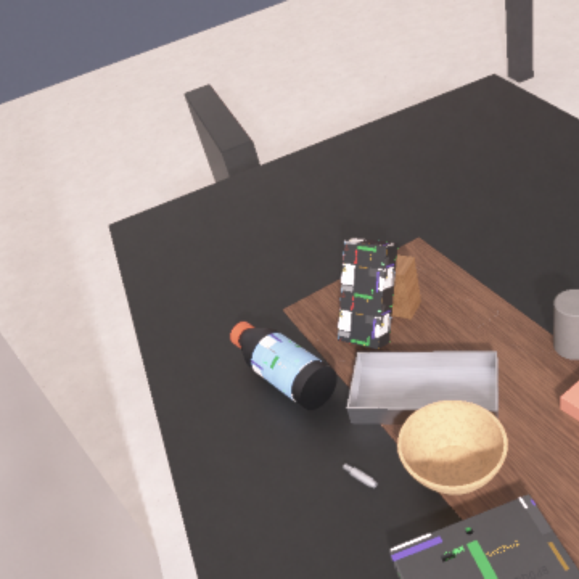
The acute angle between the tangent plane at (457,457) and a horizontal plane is 0 degrees.
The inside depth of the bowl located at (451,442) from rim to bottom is 1.5 inches.
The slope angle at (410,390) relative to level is 0 degrees.
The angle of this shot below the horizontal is 39 degrees.
